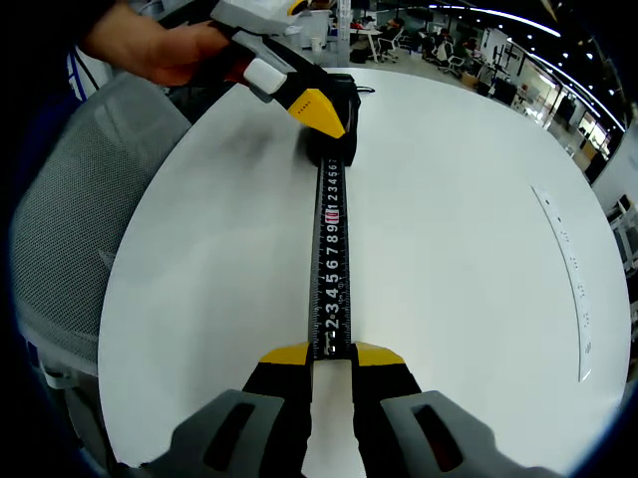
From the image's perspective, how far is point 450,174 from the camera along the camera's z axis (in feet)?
0.672

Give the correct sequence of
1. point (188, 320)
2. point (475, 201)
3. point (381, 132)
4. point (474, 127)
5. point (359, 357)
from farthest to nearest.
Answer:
point (474, 127) > point (381, 132) > point (475, 201) > point (188, 320) > point (359, 357)

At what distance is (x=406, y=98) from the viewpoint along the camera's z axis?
313 mm

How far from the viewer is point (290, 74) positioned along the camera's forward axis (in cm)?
12.1

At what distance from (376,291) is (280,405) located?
107 mm

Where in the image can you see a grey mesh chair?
(89, 198)

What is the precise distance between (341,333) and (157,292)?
16.7 cm

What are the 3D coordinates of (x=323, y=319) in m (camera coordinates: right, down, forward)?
(-0.002, 0.043, 0.117)

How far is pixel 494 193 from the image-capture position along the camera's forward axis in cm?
19.3

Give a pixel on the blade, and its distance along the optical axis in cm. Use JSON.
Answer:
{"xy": [332, 259], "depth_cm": 14.0}

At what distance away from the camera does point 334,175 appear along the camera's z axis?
18.2 centimetres

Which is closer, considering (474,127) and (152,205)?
(152,205)

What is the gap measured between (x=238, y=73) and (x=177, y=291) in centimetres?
19.5

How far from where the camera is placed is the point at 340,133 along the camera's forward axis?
155 mm

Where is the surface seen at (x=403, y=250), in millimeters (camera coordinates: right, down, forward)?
(60, 5, 160)

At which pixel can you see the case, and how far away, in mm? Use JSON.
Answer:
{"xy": [338, 149], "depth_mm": 187}

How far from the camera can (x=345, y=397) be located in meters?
0.110

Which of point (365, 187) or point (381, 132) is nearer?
point (365, 187)

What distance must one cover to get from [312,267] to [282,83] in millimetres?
141

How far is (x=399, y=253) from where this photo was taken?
0.522 ft
